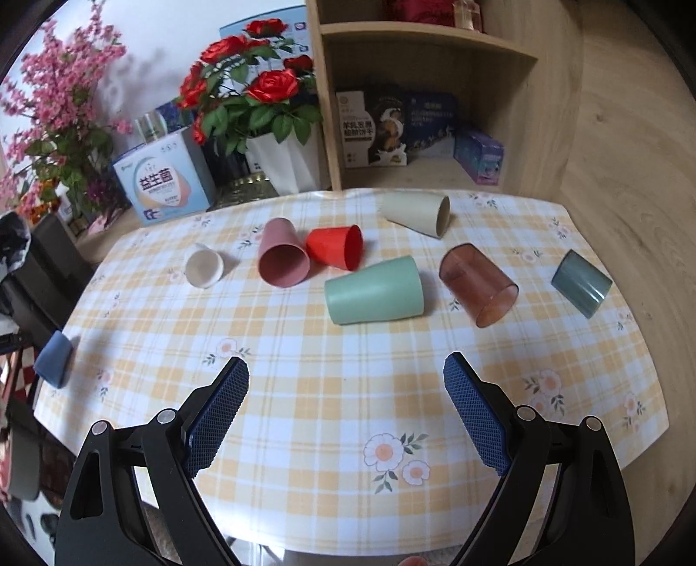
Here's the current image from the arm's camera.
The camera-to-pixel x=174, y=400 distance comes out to 26.9cm.
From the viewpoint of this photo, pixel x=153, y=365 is 30.3cm away.
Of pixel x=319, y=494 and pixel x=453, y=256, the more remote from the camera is pixel x=453, y=256.
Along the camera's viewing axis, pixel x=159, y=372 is 29.7cm out.
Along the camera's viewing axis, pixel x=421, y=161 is 68.5cm out.
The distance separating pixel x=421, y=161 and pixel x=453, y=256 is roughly 50.2cm.
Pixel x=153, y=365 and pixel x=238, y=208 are 38.8cm apart.
